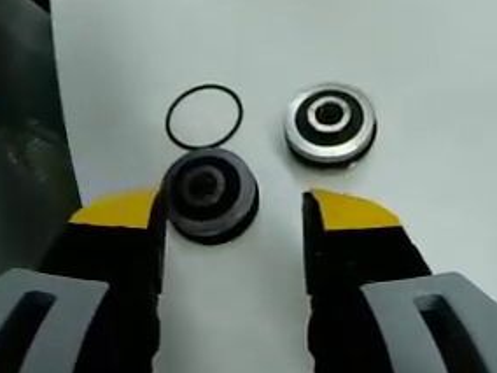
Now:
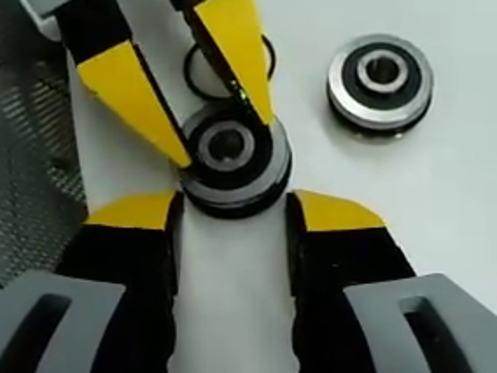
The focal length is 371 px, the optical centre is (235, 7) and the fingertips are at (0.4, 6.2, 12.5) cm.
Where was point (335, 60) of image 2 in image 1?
[289, 108]
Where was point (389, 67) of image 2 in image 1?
[334, 110]
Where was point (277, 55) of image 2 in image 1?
[243, 107]
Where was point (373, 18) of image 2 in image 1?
[325, 66]
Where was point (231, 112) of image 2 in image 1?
[206, 158]
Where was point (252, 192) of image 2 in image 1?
[224, 222]
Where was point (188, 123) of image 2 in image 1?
[170, 167]
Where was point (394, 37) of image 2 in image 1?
[340, 84]
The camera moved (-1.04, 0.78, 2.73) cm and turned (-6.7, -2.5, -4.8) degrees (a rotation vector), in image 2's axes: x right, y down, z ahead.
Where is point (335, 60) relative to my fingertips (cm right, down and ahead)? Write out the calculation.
Match in image 1: (289, 108)
Lens distortion: small
Corrected for the turn = (289, 108) rotated by (6.7, 2.5, 4.8) degrees = (297, 68)
Shift in x = 297 - 335 = -38 px
Pixels from centre = 297 - 235 = 62 px
Depth = (focal length * move right - pixels from centre * move ahead) / shift = (371 * (-1.04) - 62 * 2.73) / (-38) = (-385.84 - 169.26) / (-38) = -555.1 / (-38) = 14.6 cm
Right of the camera = (x - centre x) * depth / focal length = (335 - 235) * 14.6 / 371 = 3.9 cm
Down from the camera = (y - centre y) * depth / focal length = (60 - 7) * 14.6 / 371 = 2.1 cm
Offset = (right, down, depth) - fingertips = (3.9, 2.1, 14.6) - (0.4, 6.2, 12.5) = (3.5, -4.1, 2.1) cm
If I closed now, would that point be between the fingertips? no
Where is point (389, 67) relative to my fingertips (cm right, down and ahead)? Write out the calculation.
Match in image 1: (334, 110)
Lens distortion: too large to triangulate
Depth by eye ≈ 13.2 cm
Right of the camera ≈ 5.9 cm
Down from the camera ≈ 2.3 cm
Offset = (right, down, depth) - fingertips = (5.9, 2.3, 13.2) - (0.4, 6.2, 12.5) = (5.5, -3.9, 0.7) cm
If I closed now, would that point be between the fingertips? no
